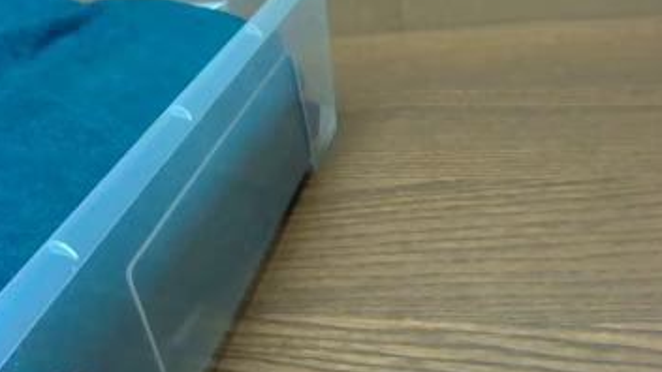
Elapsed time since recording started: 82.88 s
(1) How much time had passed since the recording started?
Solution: 82.88 seconds had passed since the recording started.
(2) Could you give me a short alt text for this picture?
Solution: A clear bin holding something soft and blue sits on a wood-grain surface.
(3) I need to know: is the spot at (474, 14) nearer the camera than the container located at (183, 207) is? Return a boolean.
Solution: False
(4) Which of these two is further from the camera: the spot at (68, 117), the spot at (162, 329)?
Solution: Looks like the spot at (68, 117).
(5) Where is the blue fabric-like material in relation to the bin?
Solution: inside the bin
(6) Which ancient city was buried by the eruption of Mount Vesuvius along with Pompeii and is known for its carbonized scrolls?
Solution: Herculaneum
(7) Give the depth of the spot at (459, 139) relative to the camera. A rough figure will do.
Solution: 442 millimetres.
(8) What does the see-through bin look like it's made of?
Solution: clear plastic
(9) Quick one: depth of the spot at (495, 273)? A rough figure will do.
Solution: Depth: 331 millimetres.
